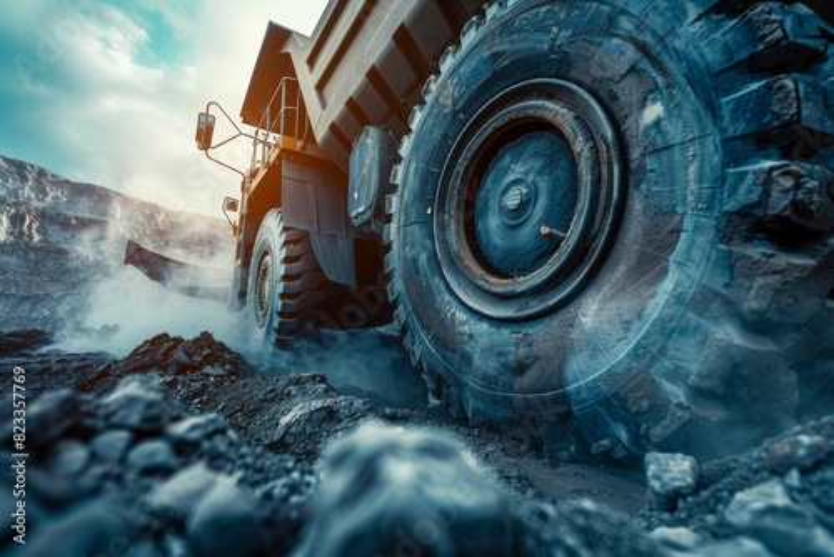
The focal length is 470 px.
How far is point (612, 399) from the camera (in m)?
1.81
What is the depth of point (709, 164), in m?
1.73
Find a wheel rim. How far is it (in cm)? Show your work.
Position in the image: (527, 200)
Edge pixels: (489, 316), (566, 82)
Size in the image = √((566 − 489)² + (316 − 82)²) = 246 px
Physical size ≈ 124.0 cm
Depth = focal length × physical size ÷ size in the image = 470 × 124.0 ÷ 246 = 236.9 cm
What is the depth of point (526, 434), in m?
2.13
